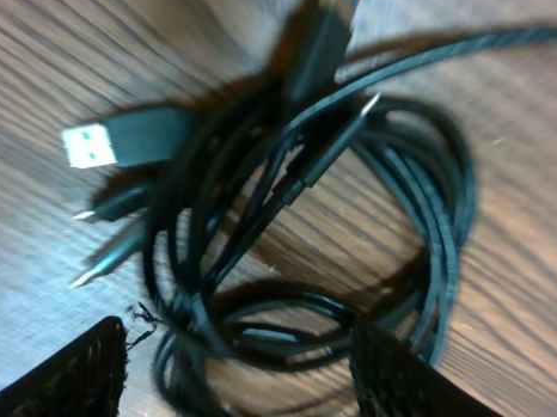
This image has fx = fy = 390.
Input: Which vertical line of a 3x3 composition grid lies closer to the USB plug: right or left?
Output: Left.
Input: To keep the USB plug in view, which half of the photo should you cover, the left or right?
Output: Right.
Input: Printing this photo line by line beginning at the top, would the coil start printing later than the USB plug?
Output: Yes.
